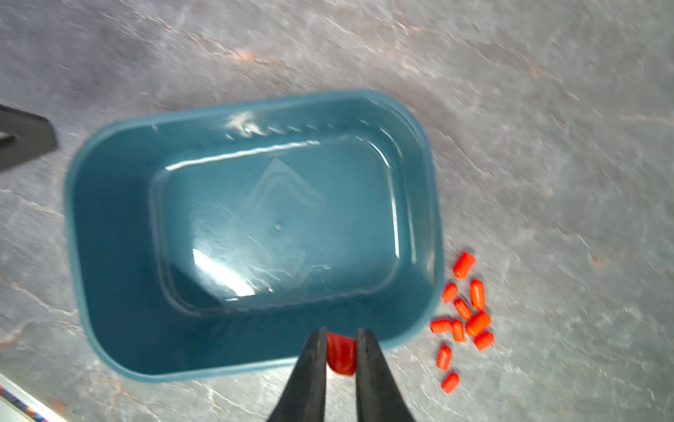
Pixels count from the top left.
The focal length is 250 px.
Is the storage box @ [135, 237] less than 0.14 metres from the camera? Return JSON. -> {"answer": false}
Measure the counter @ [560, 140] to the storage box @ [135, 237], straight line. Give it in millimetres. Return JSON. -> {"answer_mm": 388}
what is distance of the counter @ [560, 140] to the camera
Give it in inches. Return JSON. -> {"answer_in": 9}
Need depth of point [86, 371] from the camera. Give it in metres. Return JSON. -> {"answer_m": 0.24}
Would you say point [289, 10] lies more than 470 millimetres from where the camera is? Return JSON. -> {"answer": false}
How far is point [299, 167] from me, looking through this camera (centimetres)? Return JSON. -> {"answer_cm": 23}
